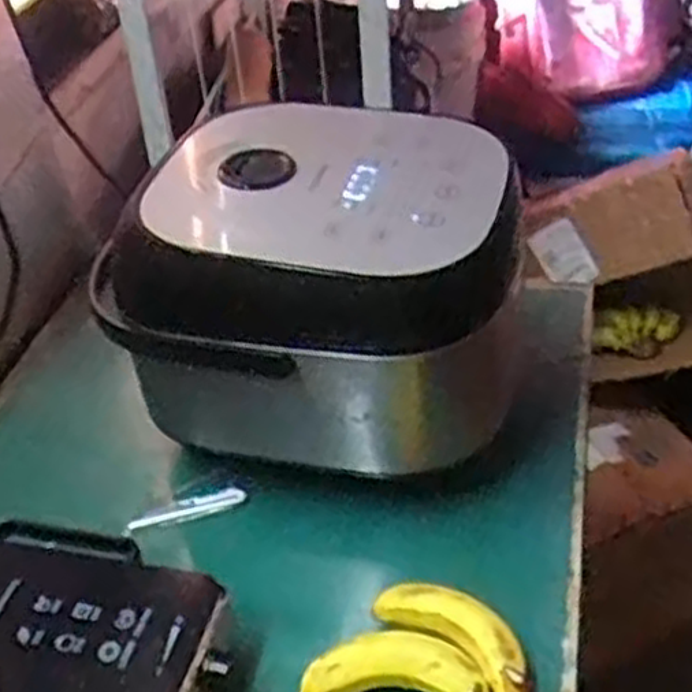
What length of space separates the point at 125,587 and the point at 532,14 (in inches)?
73.10

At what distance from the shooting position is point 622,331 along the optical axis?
176.3cm

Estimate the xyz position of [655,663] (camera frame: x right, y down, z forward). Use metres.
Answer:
(0.505, 0.516, 1.638)

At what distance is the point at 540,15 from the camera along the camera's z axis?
7.223 feet

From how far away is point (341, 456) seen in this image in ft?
2.655

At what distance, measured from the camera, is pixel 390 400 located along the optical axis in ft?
2.474

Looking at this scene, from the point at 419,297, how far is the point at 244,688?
300 mm

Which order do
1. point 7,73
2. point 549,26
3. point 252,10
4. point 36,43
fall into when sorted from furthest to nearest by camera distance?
point 549,26, point 36,43, point 252,10, point 7,73

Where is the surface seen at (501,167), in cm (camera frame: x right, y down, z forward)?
(13.0, -14.9, 80.6)

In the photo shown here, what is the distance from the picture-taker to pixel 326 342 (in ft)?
2.416

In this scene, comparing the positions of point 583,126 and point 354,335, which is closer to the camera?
point 354,335

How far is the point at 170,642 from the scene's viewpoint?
2.214 ft

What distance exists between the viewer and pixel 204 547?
0.857m

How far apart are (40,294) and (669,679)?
1.181m

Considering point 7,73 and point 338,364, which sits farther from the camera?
point 7,73

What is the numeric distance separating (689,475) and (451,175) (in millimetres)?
985

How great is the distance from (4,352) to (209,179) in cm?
41.2

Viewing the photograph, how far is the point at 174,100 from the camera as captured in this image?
1.171 m

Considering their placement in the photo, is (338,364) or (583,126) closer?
(338,364)

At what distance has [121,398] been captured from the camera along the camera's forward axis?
1.012 metres

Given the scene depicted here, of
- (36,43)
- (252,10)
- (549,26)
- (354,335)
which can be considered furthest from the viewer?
(549,26)

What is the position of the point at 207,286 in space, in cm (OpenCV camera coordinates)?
(-10.7, -4.6, 74.3)

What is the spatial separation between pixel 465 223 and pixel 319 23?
48.2 centimetres
